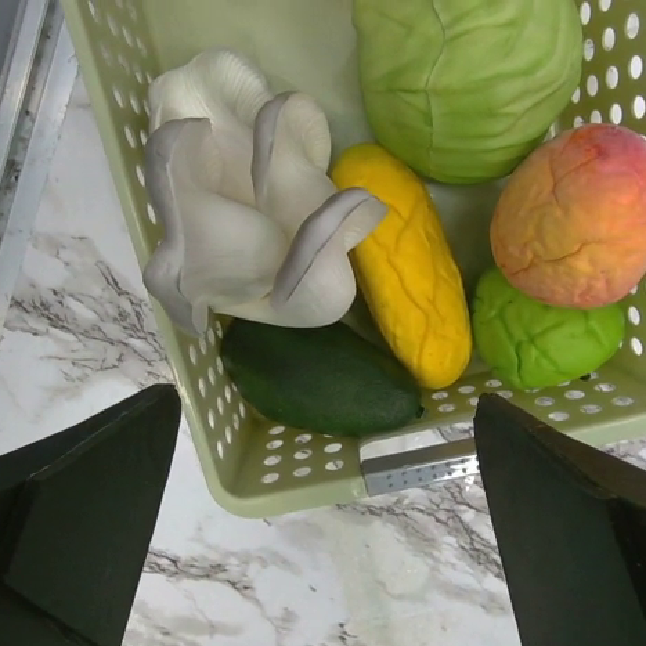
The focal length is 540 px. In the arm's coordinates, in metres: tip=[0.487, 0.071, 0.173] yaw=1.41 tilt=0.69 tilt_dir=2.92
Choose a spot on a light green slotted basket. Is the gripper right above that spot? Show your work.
Light green slotted basket: at (266, 469)
Where the gripper would land: (320, 339)
Gap right in the picture ≈ -0.027 m
Gap up in the picture ≈ -0.060 m
Picture right, in the arm's axes = (cos(yaw), sin(yaw)) = (cos(1.41), sin(1.41)) = (0.160, 0.987)
Picture up, in the arm's axes = (-sin(yaw), cos(yaw)) = (-0.987, 0.160)
Move = gap right * picture right + gap up * picture up = -0.027 * (0.160, 0.987) + (-0.060) * (-0.987, 0.160) = (0.055, -0.036) m
Target = tip + move = (0.487, 0.071) + (0.055, -0.036) = (0.542, 0.035) m
Length of the move = sqrt(0.055^2 + (-0.036)^2) = 0.066 m
Lined up (within 0.02 m)? 0.066 >= 0.02, so no
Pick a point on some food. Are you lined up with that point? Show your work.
Food: at (583, 210)
Where the gripper would land: (320, 339)
Gap right in the picture ≈ 0.090 m
Gap up in the picture ≈ 0.054 m
Picture right, in the arm's axes = (cos(yaw), sin(yaw)) = (cos(1.41), sin(1.41)) = (0.160, 0.987)
Picture up, in the arm's axes = (-sin(yaw), cos(yaw)) = (-0.987, 0.160)
Move = gap right * picture right + gap up * picture up = 0.090 * (0.160, 0.987) + 0.054 * (-0.987, 0.160) = (-0.039, 0.097) m
Target = tip + move = (0.487, 0.071) + (-0.039, 0.097) = (0.448, 0.168) m
Length of the move = sqrt((-0.039)^2 + 0.097^2) = 0.105 m
Lined up (within 0.02 m)? 0.105 >= 0.02, so no
